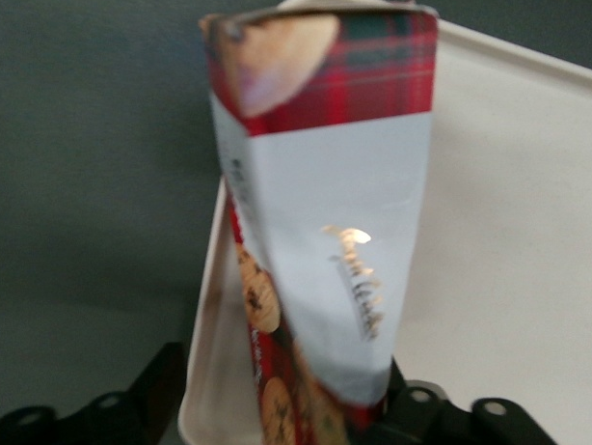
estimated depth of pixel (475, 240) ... 19.6 cm
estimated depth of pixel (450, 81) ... 16.5 cm
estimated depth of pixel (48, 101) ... 16.0 cm
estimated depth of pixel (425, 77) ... 8.2 cm
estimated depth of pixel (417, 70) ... 8.1 cm
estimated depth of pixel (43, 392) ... 22.0 cm
